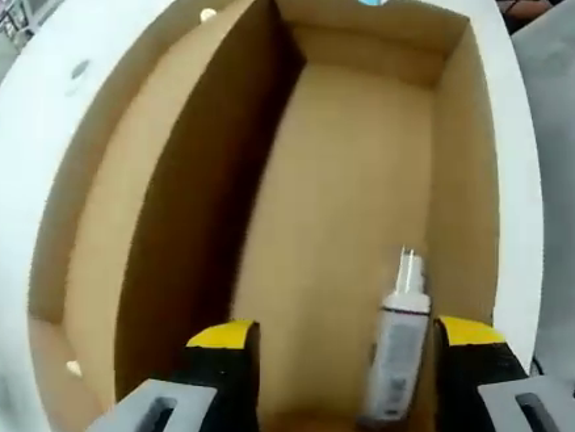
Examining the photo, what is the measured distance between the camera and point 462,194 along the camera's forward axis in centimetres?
13.1

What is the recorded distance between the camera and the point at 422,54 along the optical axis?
0.178 metres

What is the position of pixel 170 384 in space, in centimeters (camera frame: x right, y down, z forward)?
(-3.9, 5.1, 6.9)

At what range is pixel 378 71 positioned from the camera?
0.700 feet

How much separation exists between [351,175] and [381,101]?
0.076 meters

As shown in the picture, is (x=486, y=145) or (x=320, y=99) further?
(x=320, y=99)

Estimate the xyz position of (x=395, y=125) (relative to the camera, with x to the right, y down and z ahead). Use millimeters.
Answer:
(86, -74, 204)

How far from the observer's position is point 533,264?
0.530 feet

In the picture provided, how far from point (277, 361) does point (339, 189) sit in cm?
12.7

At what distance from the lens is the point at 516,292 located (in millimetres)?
159

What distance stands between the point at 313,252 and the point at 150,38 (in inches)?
10.69

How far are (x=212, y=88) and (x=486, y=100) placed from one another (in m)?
0.152

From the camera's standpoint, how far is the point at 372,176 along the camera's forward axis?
0.636 feet

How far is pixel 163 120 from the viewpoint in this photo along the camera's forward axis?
129 mm

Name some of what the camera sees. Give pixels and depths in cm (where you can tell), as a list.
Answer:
- open shoe box (311, 217): 19.1 cm
- white table (88, 58)
- small white spray bottle (394, 355): 13.5 cm

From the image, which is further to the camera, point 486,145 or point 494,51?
point 494,51

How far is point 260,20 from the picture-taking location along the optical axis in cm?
16.1

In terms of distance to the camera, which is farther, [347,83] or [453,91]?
[347,83]
